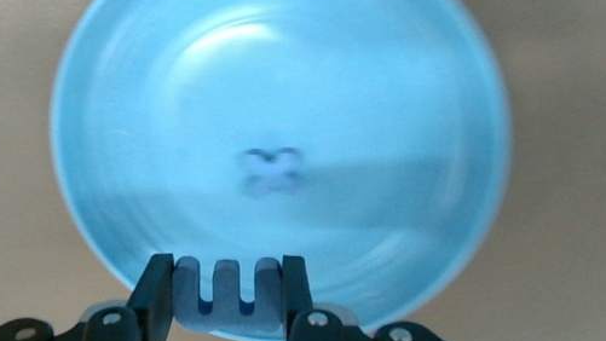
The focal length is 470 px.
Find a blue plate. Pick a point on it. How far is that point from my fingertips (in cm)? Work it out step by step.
Where the fingertips would meet: pixel (226, 298), depth ≈ 16.4 cm
Blue plate: pixel (277, 91), depth ≈ 22.0 cm
Ahead = object depth − fingertip depth = 22.0 − 16.4 = 5.6 cm
Right of the fingertips ≈ 2.1 cm
Down from the fingertips ≈ -7.6 cm
Total distance = √(ahead² + right² + down²) = √(5.6² + 2.1² + (-7.6)²) = 9.7 cm
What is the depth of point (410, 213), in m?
0.226
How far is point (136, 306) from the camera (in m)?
0.125
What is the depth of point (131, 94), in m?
0.227
